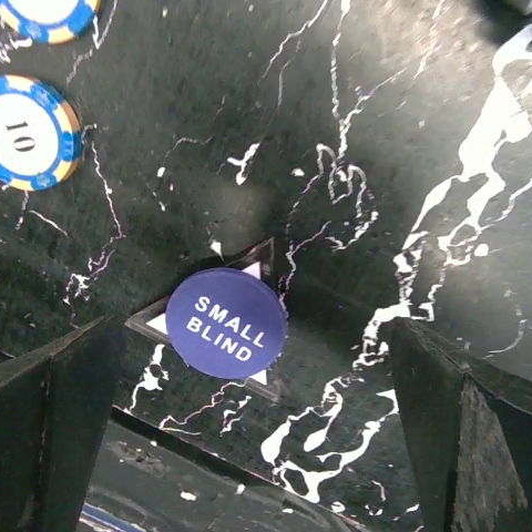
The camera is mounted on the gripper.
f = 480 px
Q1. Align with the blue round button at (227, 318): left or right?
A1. left

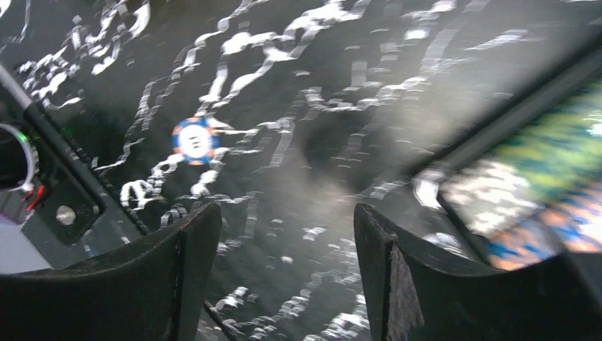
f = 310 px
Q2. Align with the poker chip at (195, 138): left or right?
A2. left

